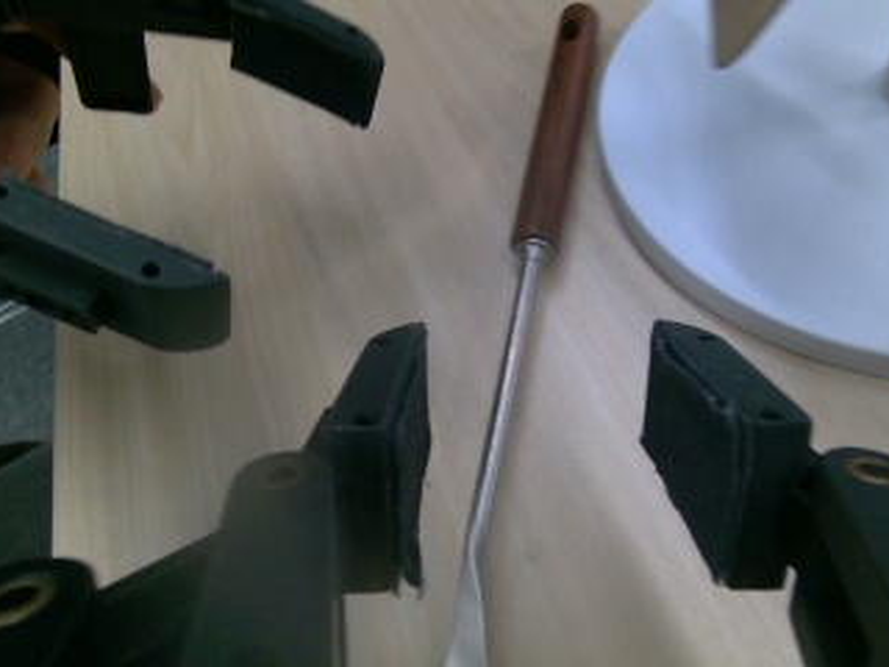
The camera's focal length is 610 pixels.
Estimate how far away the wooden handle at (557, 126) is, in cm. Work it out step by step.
Actual span: about 1.7 cm
Edges: (536, 122), (580, 132)
Span in the image = sqrt((580 - 536)^2 + (132 - 122)^2) = 45 px
Depth = focal length * actual span / span in the image = 610 * 1.7 / 45 = 23.0 cm
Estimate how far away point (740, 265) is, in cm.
18.5
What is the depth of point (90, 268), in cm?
10.4
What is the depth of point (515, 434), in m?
0.187
